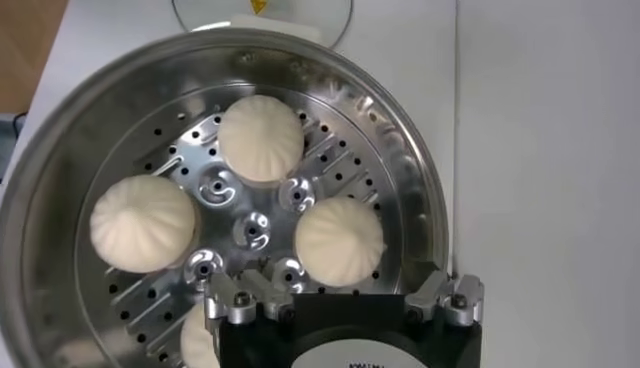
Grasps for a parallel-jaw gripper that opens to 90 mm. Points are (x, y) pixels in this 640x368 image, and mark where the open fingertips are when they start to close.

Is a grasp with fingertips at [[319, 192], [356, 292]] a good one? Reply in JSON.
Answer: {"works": true}

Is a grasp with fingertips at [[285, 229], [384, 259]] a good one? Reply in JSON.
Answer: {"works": true}

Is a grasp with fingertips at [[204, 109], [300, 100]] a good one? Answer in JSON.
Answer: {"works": false, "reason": "slips"}

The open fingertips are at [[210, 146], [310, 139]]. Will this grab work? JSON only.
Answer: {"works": true}

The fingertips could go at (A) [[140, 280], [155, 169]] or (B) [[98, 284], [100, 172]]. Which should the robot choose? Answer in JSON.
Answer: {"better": "A", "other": "slips"}

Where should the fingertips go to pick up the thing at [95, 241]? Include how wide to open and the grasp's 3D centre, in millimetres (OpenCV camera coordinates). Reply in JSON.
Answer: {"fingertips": [[121, 278], [170, 172]], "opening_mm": 90, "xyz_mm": [-142, 30, 262]}

